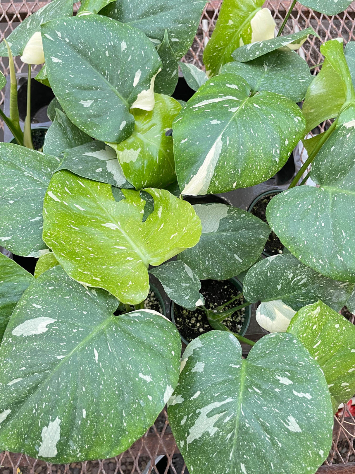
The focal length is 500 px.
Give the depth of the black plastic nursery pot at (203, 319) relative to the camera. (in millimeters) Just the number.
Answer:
717
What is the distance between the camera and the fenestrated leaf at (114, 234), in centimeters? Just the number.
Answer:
55.6
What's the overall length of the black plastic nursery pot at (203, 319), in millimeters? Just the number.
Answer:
110
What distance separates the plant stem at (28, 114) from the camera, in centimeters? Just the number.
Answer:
68.9
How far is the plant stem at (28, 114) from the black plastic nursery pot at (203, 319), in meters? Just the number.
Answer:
0.374
